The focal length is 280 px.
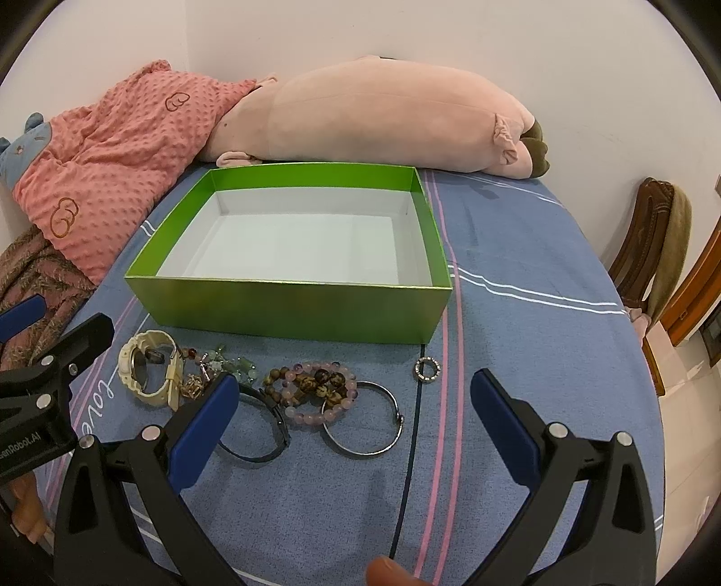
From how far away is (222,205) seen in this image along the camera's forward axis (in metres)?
0.350

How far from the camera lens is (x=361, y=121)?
1.274 ft

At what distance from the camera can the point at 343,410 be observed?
19.4 centimetres

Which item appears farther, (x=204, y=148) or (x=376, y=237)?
(x=204, y=148)

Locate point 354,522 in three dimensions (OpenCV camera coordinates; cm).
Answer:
(-0.1, 15.2, 13.9)

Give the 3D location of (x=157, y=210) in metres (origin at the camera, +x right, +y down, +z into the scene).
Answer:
(-0.337, -0.142, 0.367)

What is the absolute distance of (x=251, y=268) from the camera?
289 mm

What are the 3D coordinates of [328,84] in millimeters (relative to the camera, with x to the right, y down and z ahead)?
(-49, -368, 386)

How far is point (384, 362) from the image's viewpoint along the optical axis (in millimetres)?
224

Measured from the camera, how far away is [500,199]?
1.404 ft

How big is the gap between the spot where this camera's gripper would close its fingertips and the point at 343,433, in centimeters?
8.5

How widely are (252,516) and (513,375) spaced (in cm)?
24.0

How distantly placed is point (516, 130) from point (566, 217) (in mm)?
196

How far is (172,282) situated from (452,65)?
708 mm

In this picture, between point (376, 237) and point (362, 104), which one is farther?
point (362, 104)

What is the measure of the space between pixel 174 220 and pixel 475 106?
0.480 meters

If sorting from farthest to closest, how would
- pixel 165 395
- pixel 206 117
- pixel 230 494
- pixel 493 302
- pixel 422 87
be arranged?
pixel 206 117 → pixel 422 87 → pixel 493 302 → pixel 165 395 → pixel 230 494

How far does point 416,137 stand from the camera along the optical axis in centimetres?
39.8

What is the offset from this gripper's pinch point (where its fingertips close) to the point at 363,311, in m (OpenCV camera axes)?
(0.004, -0.024, 0.071)

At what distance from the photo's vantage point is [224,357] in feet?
0.716

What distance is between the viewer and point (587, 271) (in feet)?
1.026

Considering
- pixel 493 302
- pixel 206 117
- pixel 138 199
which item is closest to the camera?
pixel 493 302

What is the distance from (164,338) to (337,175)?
266mm

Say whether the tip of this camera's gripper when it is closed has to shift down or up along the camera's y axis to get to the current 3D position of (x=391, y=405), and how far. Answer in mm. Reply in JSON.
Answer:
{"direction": "down", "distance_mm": 48}

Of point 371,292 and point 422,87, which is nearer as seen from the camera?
point 371,292

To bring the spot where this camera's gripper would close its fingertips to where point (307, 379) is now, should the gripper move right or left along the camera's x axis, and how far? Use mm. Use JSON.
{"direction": "left", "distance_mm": 36}

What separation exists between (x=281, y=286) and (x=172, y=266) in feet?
0.565
